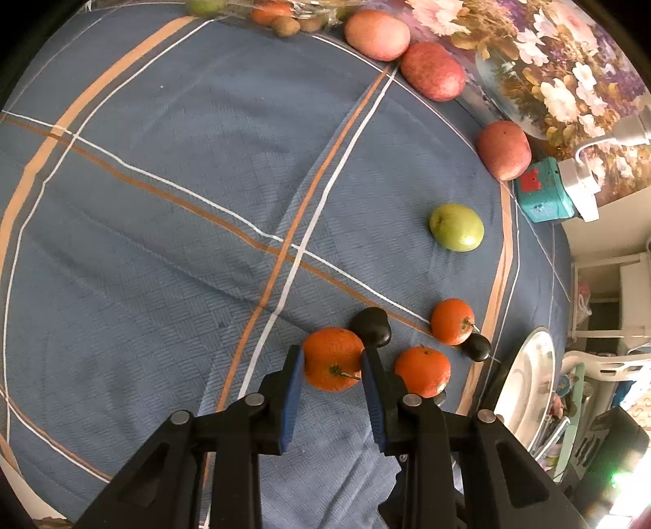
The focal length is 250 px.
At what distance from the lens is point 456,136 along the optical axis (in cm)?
22.2

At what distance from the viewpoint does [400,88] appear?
195 millimetres

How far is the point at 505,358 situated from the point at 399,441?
259mm

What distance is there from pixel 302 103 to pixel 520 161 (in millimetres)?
251

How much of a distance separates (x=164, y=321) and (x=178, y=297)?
16 millimetres

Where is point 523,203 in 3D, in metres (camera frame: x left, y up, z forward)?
(-0.290, 0.123, 0.275)

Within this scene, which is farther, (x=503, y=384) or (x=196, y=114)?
(x=503, y=384)

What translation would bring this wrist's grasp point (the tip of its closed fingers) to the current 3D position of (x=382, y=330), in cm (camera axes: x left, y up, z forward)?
(-3.2, 0.8, 1.7)

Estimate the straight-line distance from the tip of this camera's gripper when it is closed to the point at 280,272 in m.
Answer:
0.05

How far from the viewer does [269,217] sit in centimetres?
14.1

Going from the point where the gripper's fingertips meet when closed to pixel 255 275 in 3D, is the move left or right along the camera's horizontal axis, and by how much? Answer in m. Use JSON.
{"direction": "left", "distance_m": 0.041}

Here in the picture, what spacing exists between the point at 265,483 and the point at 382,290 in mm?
158

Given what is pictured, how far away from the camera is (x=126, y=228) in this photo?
0.11 meters

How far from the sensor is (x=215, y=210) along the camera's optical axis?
12.8cm

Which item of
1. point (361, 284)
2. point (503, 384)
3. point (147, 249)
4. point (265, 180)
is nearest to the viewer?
point (147, 249)

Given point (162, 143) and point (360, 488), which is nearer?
point (162, 143)

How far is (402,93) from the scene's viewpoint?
194 mm

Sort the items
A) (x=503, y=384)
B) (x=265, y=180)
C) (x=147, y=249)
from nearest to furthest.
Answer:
(x=147, y=249) → (x=265, y=180) → (x=503, y=384)

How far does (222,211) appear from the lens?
13.0 centimetres

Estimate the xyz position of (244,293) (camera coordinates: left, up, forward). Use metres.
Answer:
(0.047, -0.004, 0.133)

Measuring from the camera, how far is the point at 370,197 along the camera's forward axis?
0.553 feet

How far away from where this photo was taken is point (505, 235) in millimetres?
237

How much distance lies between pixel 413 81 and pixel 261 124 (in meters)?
0.19

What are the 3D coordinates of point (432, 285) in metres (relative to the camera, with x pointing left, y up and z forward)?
(-0.082, 0.000, 0.187)

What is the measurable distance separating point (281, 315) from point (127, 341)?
9.4cm

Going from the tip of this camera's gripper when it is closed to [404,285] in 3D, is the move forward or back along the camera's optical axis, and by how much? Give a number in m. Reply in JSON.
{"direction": "forward", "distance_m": 0.046}

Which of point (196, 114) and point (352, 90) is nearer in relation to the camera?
point (196, 114)
